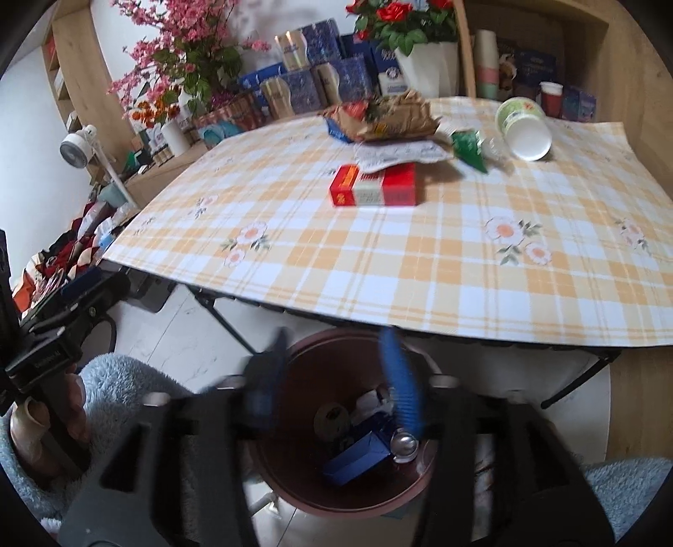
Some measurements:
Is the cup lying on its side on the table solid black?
No, it's white and green.
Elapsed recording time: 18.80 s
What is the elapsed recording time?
The elapsed recording time is 18.80 s.
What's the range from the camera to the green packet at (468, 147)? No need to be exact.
Approx. 0.26m
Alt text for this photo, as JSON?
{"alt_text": "A table with a checked floral cloth, scattered packaging on top and a bin below, seen from a gripper camera"}
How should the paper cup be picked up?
Grip it gently to avoid crushing it.
